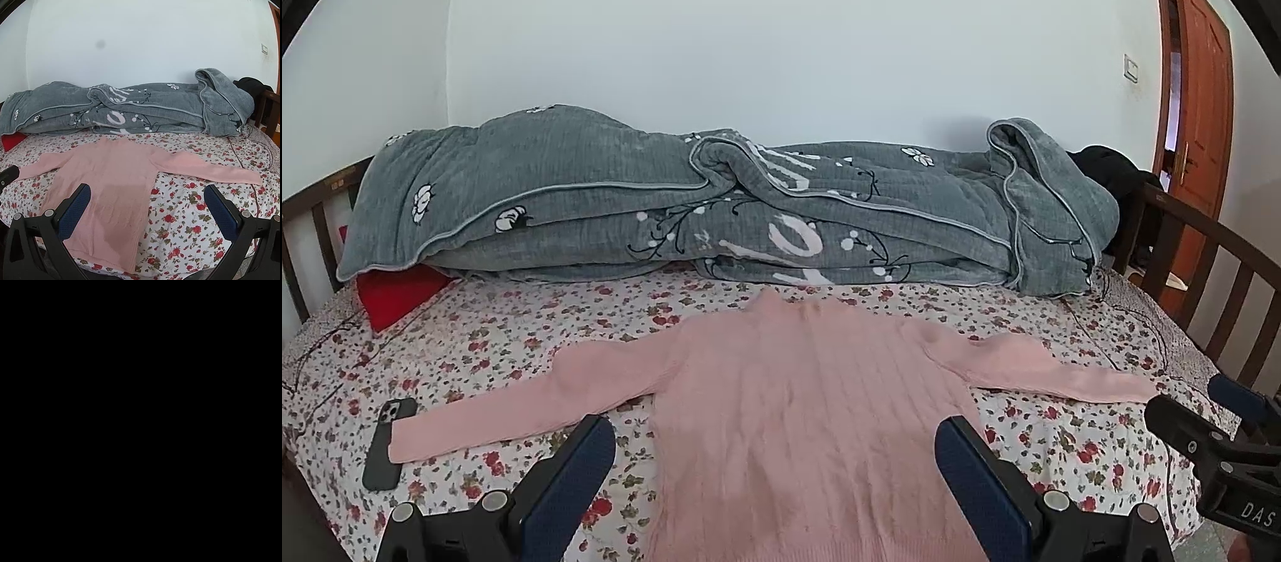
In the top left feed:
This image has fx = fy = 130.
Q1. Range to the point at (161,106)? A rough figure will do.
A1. It's roughly 0.63 metres from the lens.

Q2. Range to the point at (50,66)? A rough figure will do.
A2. It's roughly 0.82 metres from the lens.

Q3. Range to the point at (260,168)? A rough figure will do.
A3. It's roughly 0.35 metres from the lens.

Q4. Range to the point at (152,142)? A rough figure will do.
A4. It's roughly 0.59 metres from the lens.

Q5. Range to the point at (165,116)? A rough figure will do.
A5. It's roughly 0.63 metres from the lens.

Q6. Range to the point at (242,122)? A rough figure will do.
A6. It's roughly 0.54 metres from the lens.

